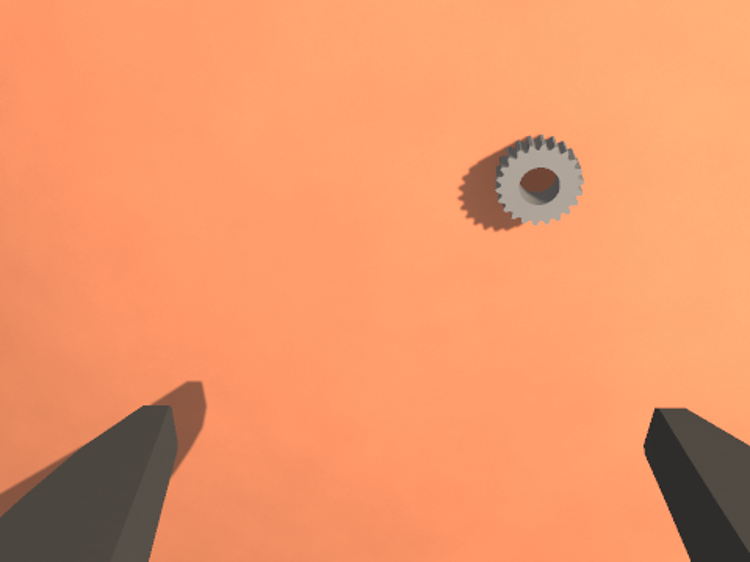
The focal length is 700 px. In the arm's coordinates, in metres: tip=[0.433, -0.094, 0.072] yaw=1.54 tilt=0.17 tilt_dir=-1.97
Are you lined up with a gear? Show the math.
Gear: pixel (547, 198)
Where the gripper would land: (442, 183)
Gap right in the image ~ 0.031 m
Gap up in the image ~ 0.000 m
Image right, in the arm's axes = (cos(yaw), sin(yaw)) = (cos(1.54), sin(1.54)) = (0.031, 1.000)
Image up, in the arm's axes = (-sin(yaw), cos(yaw)) = (-1.000, 0.031)
Move = gap right * image right + gap up * image up = 0.031 * (0.031, 1.000) + 0.000 * (-1.000, 0.031) = (0.001, 0.031) m
Target = tip + move = (0.433, -0.094) + (0.001, 0.031) = (0.434, -0.063) m
Distance to move = sqrt(0.001**2 + 0.031**2) = 0.031 m
Lined up (within 0.02 m)? 0.031 >= 0.02, so no
